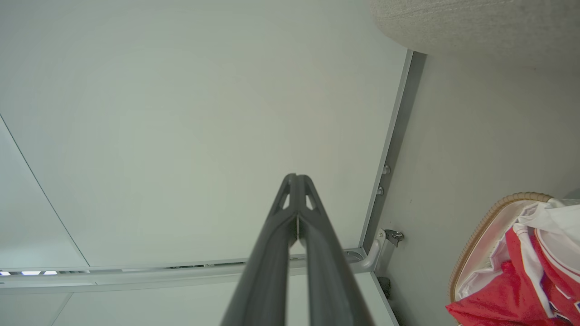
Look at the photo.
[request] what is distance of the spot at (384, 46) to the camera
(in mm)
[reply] 618
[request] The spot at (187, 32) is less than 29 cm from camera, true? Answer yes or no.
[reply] no
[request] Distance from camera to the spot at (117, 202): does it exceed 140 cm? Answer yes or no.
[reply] no
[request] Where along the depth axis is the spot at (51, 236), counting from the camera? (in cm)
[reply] 77.4
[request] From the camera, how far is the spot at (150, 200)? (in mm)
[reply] 768
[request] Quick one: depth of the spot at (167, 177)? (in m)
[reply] 0.735
